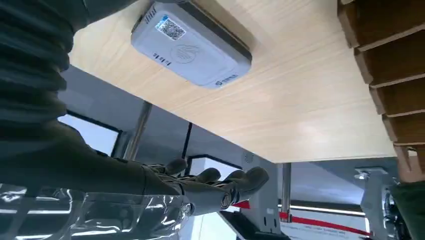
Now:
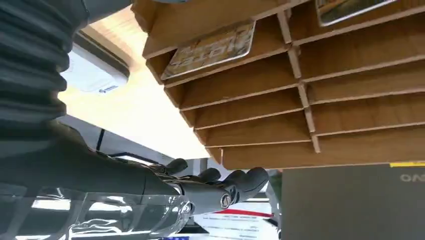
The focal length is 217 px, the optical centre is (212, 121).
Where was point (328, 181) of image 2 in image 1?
out of view
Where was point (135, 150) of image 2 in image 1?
[213, 152]
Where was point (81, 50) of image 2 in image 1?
[208, 33]
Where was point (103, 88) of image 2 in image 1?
[221, 79]
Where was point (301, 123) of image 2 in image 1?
out of view
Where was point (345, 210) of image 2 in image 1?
out of view
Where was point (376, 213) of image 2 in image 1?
out of view
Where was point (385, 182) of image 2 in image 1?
out of view
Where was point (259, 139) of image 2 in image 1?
out of view
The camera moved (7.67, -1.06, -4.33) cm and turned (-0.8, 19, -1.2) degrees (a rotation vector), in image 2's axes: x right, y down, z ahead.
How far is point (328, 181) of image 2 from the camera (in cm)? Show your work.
Same point in image 1: out of view, so can't triangulate
Depth by eye: about 28.3 cm
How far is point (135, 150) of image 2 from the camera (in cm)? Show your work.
Same point in image 1: (213, 152)
Lens distortion: small
Corrected for the turn = (213, 152) rotated by (0.8, -19, 1.2) degrees = (138, 150)
Shift in x = 138 - 135 = 3 px, too small to triangulate
Depth by eye: about 346.0 cm
